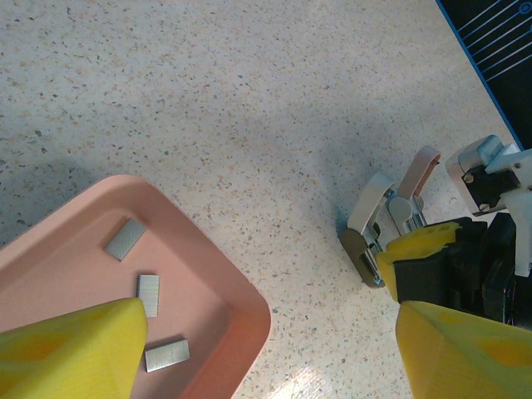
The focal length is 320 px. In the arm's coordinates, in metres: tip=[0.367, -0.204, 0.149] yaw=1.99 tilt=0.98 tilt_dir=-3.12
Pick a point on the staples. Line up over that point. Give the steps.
Staples: pixel (149, 295)
Where the gripper would land: (163, 325)
Offset right in the picture: about -0.012 m
Offset up in the picture: about 0.017 m
Picture right, in the arm's axes = (cos(yaw), sin(yaw)) = (cos(1.99), sin(1.99)) = (-0.407, 0.913)
Picture up, in the arm's axes = (-sin(yaw), cos(yaw)) = (-0.913, -0.407)
Move = offset right * picture right + offset up * picture up = -0.012 * (-0.407, 0.913) + 0.017 * (-0.913, -0.407) = (-0.011, -0.018) m
Target = tip + move = (0.367, -0.204) + (-0.011, -0.018) = (0.356, -0.222) m
Distance to move = sqrt((-0.011)^2 + (-0.018)^2) = 0.021 m
Lined up to begin with (within 0.02 m)? 0.021 >= 0.02, so no
